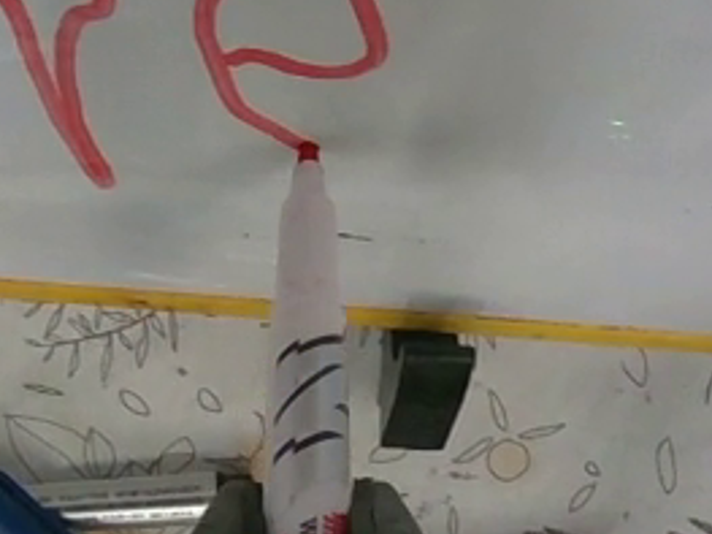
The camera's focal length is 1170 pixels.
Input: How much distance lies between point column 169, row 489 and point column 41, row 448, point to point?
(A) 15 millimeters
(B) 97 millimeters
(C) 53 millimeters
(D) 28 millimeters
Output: D
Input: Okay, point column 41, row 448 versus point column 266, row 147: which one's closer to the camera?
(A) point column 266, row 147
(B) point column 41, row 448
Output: A
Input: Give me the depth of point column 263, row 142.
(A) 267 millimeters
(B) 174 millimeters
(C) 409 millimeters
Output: B
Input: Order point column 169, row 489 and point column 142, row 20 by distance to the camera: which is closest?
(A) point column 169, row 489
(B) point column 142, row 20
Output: B
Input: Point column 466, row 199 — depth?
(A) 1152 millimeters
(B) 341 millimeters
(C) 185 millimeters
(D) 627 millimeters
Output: C
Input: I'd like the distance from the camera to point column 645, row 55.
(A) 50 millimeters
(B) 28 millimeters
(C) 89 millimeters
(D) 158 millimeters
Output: D
